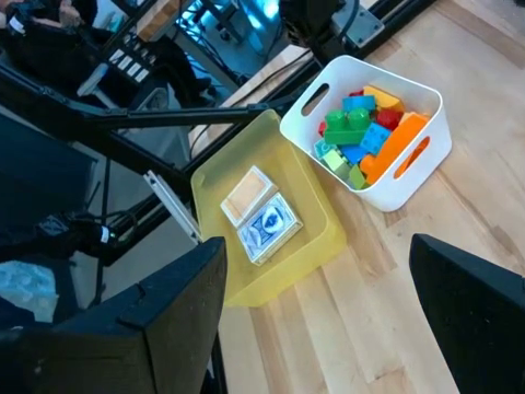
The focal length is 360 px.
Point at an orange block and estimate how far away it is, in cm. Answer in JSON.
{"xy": [375, 164], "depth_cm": 41.1}
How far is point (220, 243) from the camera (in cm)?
10.1
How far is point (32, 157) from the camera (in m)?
2.854
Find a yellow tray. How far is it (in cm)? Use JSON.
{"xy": [258, 147], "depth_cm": 60.1}
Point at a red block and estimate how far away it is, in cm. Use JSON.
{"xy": [387, 116], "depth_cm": 45.0}
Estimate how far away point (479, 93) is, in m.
0.434
